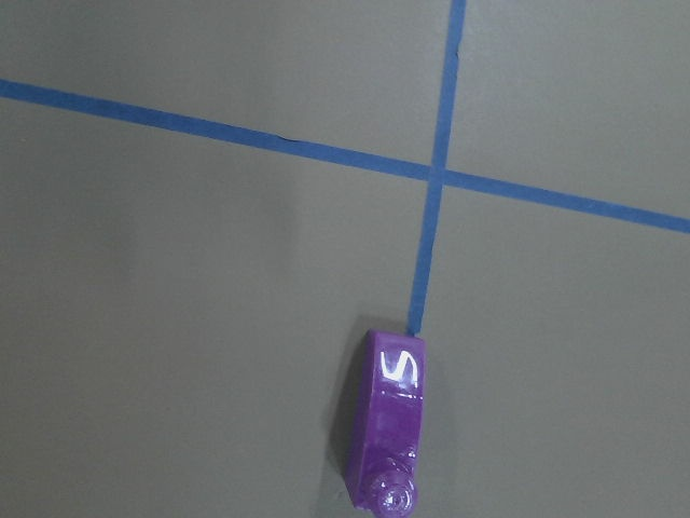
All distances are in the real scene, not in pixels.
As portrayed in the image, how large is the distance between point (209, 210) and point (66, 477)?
0.569 ft

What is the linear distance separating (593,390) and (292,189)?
9.49 inches

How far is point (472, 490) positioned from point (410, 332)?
11.0 cm

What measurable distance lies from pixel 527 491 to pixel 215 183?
28.2 cm

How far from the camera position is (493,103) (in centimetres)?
33.2

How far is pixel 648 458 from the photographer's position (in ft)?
1.125

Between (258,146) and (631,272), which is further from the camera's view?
(631,272)

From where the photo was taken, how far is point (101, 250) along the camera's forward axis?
0.292m

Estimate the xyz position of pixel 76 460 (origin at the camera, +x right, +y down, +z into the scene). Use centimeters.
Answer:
(-15.5, 11.4, 28.7)

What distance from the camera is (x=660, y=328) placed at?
347mm

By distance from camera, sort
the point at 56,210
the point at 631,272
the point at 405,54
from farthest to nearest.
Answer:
the point at 631,272 > the point at 405,54 > the point at 56,210

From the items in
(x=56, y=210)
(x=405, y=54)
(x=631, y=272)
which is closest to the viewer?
(x=56, y=210)

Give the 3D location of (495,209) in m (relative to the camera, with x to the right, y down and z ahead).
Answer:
(0.099, -0.034, 0.332)

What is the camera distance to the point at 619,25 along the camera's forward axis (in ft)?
1.142

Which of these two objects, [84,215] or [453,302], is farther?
[453,302]

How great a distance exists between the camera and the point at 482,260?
33.0 centimetres

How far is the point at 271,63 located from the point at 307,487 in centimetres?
26.2

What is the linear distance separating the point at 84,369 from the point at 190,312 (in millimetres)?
67

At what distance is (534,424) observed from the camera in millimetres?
331

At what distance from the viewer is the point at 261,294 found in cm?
30.6

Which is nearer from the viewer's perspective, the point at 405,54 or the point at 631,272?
the point at 405,54

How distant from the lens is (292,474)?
1.003ft

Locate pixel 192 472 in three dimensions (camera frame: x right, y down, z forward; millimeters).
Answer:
(-91, 124, 297)
